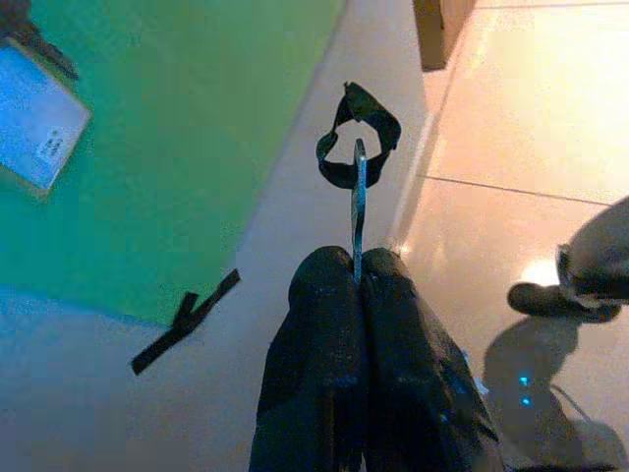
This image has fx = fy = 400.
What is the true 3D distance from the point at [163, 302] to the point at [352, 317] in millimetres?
284
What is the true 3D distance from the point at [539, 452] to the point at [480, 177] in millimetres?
533
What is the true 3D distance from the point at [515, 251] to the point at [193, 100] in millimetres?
708
